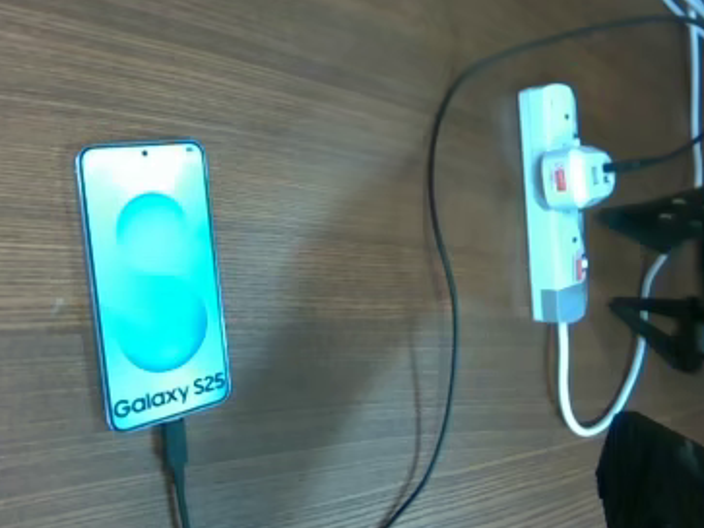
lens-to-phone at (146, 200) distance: 32.9 cm
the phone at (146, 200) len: 14.6 cm
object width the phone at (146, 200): 6.9 cm
